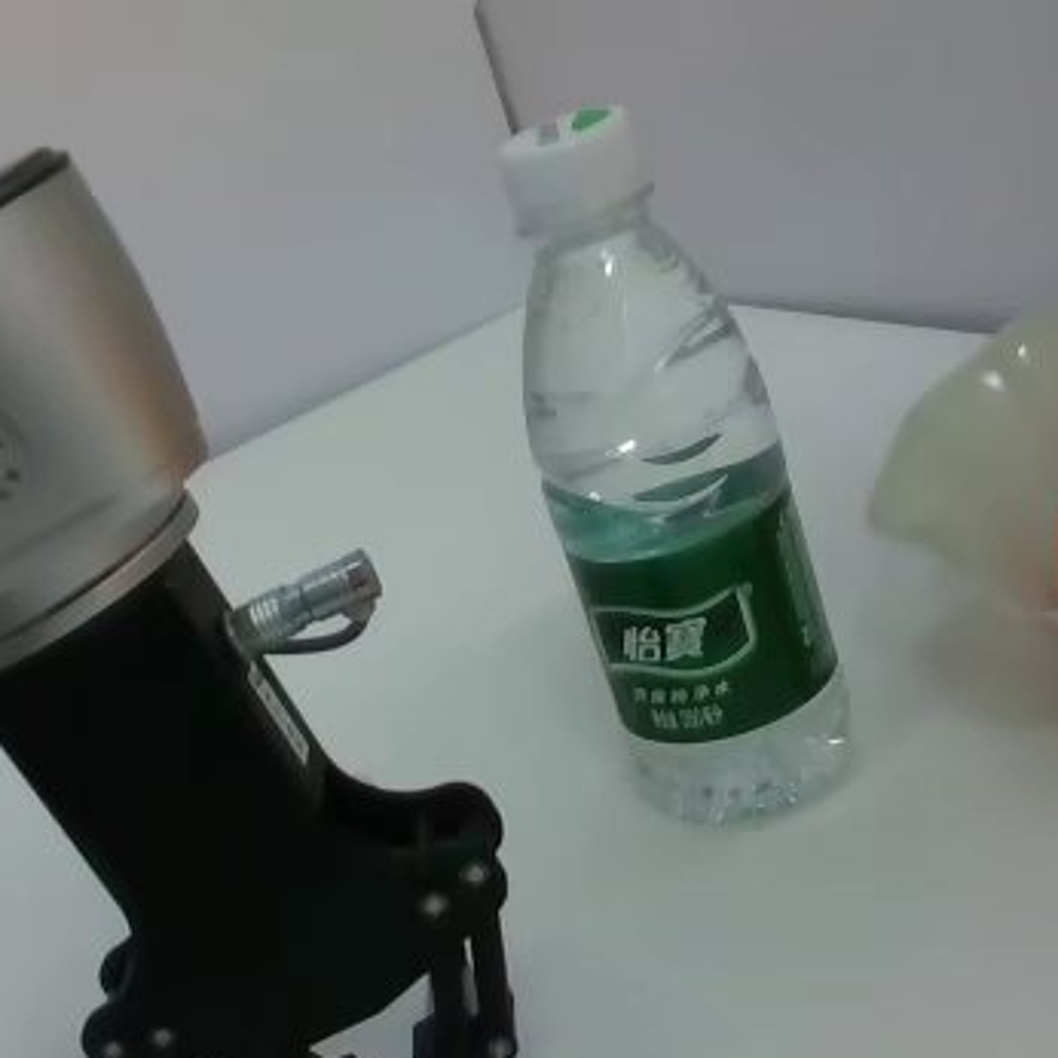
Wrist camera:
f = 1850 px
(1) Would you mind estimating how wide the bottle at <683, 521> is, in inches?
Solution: 2.3 inches
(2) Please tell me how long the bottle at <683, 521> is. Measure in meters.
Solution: around 0.178 meters
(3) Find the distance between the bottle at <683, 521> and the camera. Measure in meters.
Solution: The depth is 0.438 meters.
